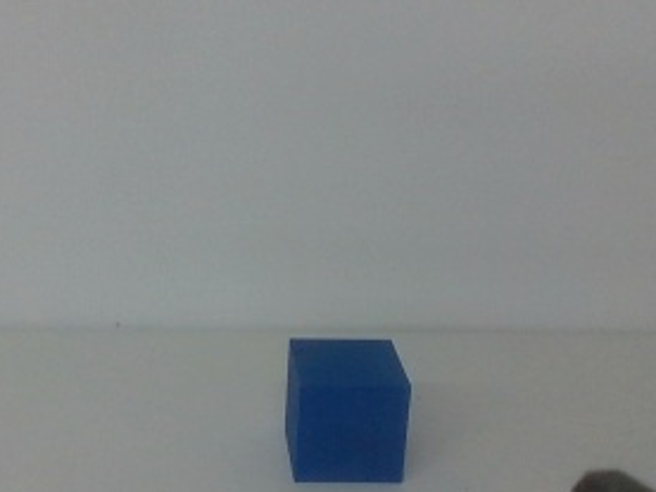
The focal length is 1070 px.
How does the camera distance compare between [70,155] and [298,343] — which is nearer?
[298,343]

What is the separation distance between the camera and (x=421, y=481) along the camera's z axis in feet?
1.67

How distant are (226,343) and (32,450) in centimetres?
16.0

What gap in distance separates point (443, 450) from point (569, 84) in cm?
22.5

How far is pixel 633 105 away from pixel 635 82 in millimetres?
14

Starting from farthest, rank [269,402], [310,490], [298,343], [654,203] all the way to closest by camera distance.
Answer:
1. [654,203]
2. [269,402]
3. [298,343]
4. [310,490]

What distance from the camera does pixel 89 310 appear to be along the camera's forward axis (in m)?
0.65

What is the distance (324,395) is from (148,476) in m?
0.10

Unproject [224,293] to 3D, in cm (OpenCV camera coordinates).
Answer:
(-6.3, 2.9, 65.1)

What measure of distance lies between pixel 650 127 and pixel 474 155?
9.9 centimetres

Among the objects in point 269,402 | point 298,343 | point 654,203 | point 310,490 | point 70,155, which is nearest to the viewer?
point 310,490

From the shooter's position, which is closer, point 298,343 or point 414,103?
point 298,343

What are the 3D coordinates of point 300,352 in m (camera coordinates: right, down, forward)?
(-0.013, 0.052, 0.524)

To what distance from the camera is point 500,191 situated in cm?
64.4

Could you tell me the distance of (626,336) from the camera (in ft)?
2.23

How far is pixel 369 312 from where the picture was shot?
664 millimetres

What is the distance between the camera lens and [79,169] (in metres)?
0.62

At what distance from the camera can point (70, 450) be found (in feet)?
1.71

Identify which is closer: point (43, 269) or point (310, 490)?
point (310, 490)

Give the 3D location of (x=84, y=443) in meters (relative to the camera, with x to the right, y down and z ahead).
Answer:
(-0.122, 0.099, 0.528)

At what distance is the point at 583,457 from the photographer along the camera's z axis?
53.7 centimetres

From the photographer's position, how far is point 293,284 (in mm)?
653

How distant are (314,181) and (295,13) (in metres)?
0.10
